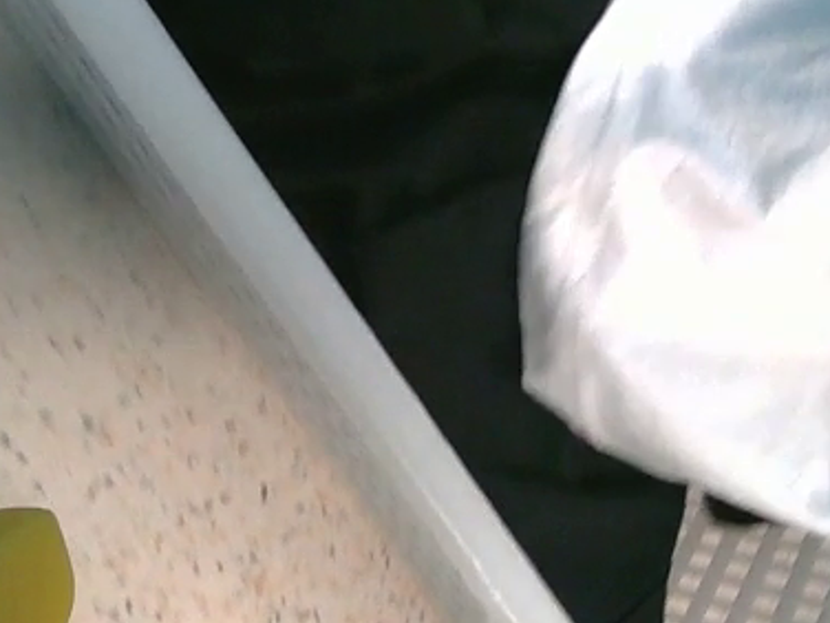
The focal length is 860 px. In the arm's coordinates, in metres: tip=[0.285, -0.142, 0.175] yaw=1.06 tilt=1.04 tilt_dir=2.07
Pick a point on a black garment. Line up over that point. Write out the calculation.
Black garment: at (400, 23)
Going straight down, the gripper lands at: (34, 546)
Gap right in the picture ≈ 0.037 m
Gap up in the picture ≈ 0.118 m
Picture right, in the arm's axes = (cos(yaw), sin(yaw)) = (cos(1.06), sin(1.06)) = (0.489, 0.872)
Picture up, in the arm's axes = (-sin(yaw), cos(yaw)) = (-0.872, 0.489)
Move = gap right * picture right + gap up * picture up = 0.037 * (0.489, 0.872) + 0.118 * (-0.872, 0.489) = (-0.085, 0.090) m
New position = tip + move = (0.285, -0.142) + (-0.085, 0.090) = (0.200, -0.052) m
Distance to move = sqrt((-0.085)^2 + 0.090^2) = 0.124 m
Already lined up (within 0.02 m)? 0.124 >= 0.02, so no
